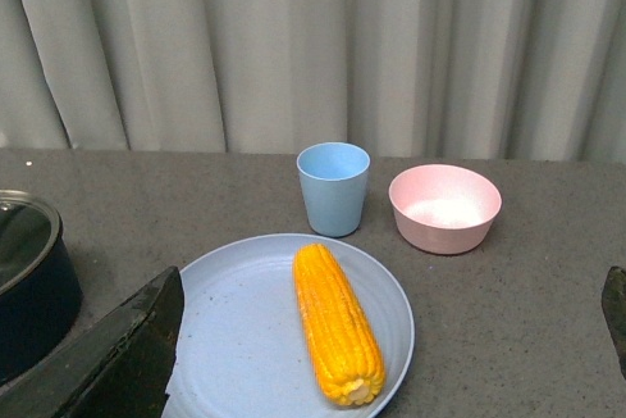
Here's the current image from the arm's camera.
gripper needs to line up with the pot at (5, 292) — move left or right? left
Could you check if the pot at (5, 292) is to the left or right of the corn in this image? left
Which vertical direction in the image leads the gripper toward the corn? down
